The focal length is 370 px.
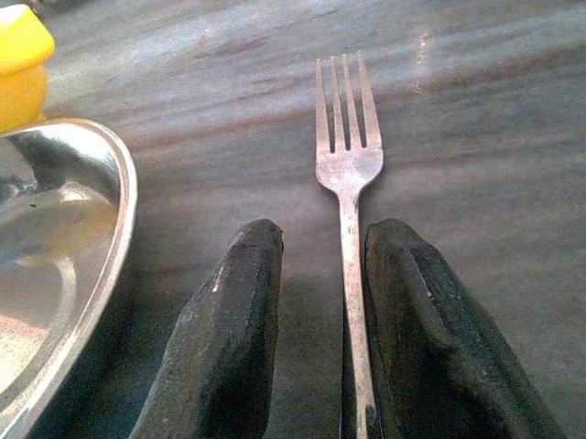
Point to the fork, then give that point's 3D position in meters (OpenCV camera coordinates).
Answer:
(345,165), at (0.016, -0.014, 0.116)

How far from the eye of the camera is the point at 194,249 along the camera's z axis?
0.118 meters

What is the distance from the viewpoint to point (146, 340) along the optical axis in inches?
3.97

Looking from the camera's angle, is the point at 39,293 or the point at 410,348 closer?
the point at 410,348

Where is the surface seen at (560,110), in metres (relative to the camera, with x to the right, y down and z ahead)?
(0.079, -0.030, 0.109)

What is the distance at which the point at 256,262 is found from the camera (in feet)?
0.267

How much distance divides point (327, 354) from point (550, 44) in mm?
127

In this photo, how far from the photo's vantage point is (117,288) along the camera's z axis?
101 mm

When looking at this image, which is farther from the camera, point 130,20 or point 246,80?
point 130,20

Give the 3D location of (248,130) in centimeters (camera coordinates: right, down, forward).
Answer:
(-1.8, -3.3, 14.8)

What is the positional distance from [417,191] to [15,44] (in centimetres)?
17.6

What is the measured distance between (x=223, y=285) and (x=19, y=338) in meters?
0.088

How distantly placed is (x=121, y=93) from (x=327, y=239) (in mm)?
163

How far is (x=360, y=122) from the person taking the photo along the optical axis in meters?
0.128

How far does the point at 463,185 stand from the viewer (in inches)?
4.06

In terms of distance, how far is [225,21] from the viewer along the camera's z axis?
0.221m

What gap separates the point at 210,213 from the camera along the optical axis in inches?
4.97

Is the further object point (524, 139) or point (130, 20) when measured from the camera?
point (130, 20)
